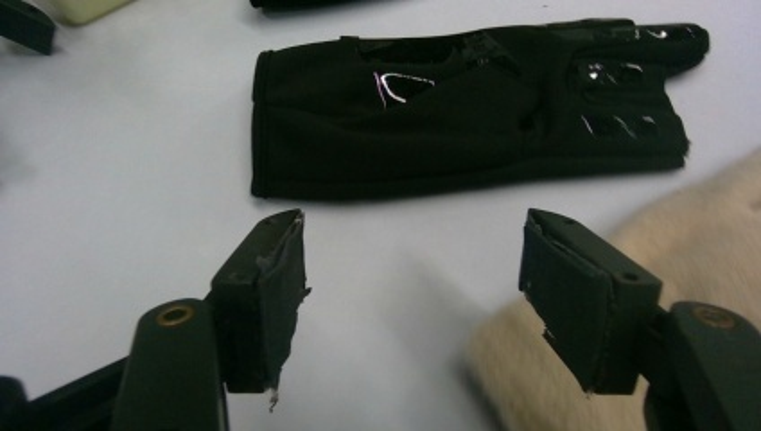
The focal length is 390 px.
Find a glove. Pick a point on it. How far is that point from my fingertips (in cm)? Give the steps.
Where the fingertips would meet: pixel (410, 238), depth: about 11.2 cm
Glove: pixel (392, 117), depth: about 17.2 cm
Ahead = object depth - fingertip depth = 17.2 - 11.2 = 6.0 cm
Right of the fingertips: about -0.3 cm
Down from the fingertips: about -4.9 cm
Straight-line distance = sqrt(ahead^2 + right^2 + down^2) = sqrt(6.0^2 + (-0.3)^2 + (-4.9)^2) = 7.8 cm
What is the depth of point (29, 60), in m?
0.218
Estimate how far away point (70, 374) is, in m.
0.134
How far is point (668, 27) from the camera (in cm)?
19.3
